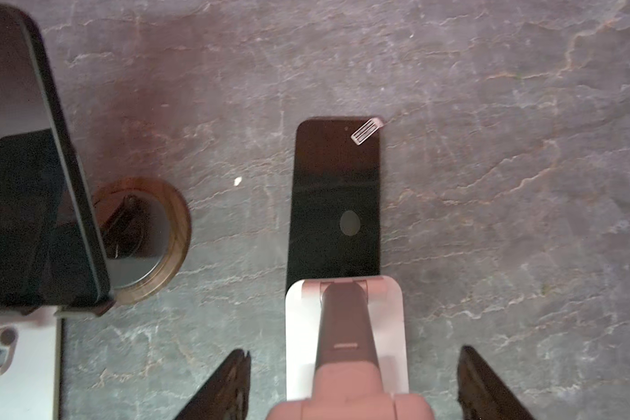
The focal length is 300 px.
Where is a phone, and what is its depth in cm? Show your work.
Position in the image: (335, 231)
Opposite edges: (291, 204), (379, 204)
Apparent size = 379 - 291 = 88 px
True size ≈ 7.1 cm
Distance from the camera = focal length × true size / apparent size = 300 × 7.1 / 88 = 24.2 cm
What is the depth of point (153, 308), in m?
0.230
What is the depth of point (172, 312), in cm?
22.9
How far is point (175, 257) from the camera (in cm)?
23.4
